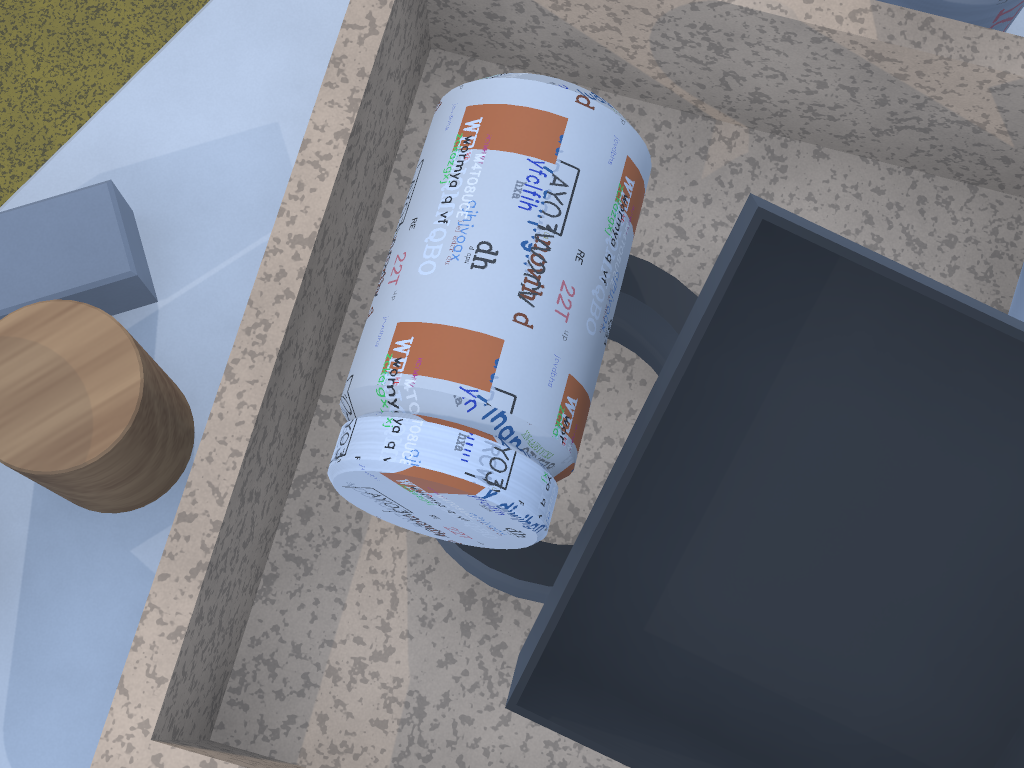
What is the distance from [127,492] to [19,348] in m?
0.057

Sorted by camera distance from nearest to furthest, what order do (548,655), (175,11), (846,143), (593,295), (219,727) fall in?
(593,295) < (548,655) < (219,727) < (846,143) < (175,11)

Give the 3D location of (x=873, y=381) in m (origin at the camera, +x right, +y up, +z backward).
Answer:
(0.092, 0.001, -0.350)

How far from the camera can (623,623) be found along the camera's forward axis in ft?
1.223

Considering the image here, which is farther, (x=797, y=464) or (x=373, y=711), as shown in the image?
(x=373, y=711)

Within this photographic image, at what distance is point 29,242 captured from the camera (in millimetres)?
422

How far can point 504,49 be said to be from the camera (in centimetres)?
45.5

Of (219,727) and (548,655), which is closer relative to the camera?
(548,655)

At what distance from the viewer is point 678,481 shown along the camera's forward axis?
36.2 cm

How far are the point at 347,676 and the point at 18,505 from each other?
0.117 m

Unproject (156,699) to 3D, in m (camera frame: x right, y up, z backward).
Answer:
(-0.088, -0.078, -0.343)

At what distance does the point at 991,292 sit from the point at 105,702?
0.307 metres

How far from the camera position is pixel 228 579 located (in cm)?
37.9

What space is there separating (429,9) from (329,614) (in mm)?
194

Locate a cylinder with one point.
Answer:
[89, 408]

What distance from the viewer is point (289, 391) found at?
39.2cm

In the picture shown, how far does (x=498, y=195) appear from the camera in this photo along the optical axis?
1.105 feet

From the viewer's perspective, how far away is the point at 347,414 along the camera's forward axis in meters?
0.343
